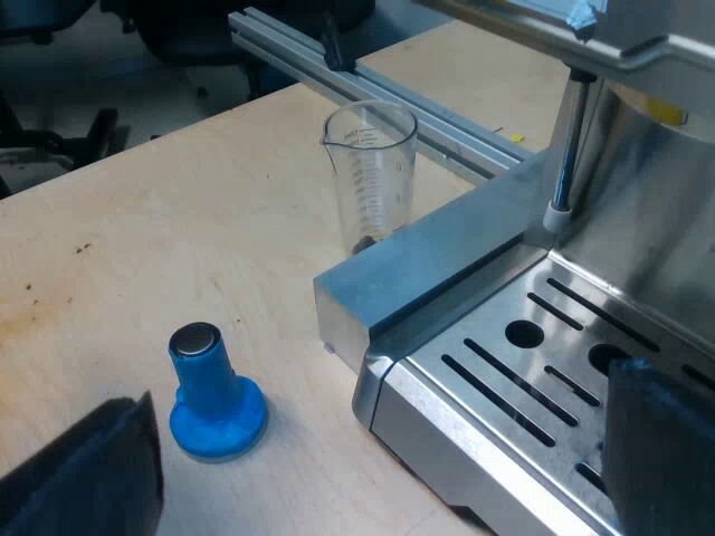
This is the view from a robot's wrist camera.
* **the blue tamper located at (212, 393) depth estimate:** 339 mm
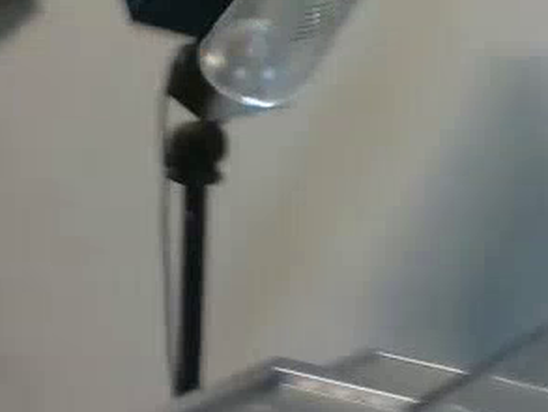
* **the black stand located at (187, 270) depth estimate:** 1092 mm
